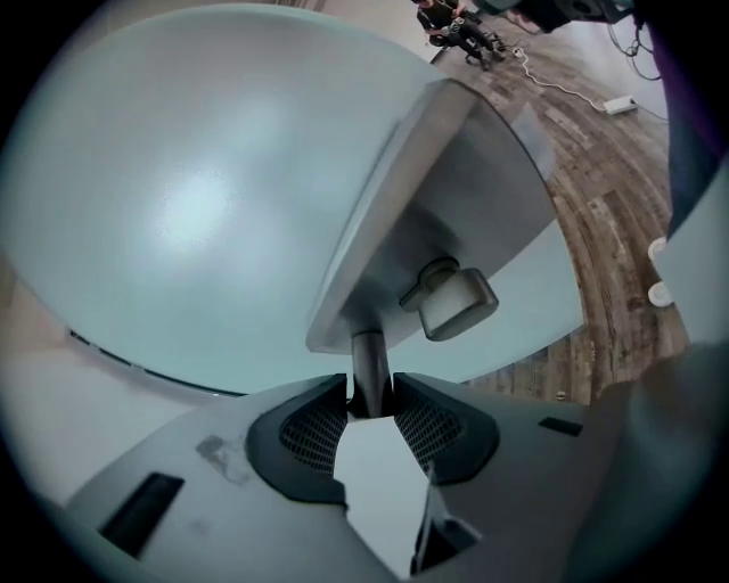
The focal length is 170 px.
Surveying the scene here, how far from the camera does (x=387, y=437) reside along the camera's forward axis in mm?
490

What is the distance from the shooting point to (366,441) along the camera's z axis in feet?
1.531

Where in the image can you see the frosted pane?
(206, 206)

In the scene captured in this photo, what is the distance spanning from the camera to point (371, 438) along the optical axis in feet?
1.579
